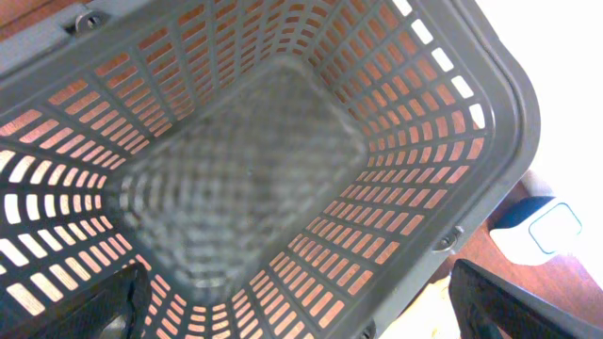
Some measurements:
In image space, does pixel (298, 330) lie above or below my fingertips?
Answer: below
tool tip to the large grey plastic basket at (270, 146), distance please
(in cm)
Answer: roughly 37.9 cm
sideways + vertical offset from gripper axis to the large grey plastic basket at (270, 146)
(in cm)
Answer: left: 4.9 cm; down: 10.0 cm
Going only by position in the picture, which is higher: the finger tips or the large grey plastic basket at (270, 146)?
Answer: the large grey plastic basket at (270, 146)
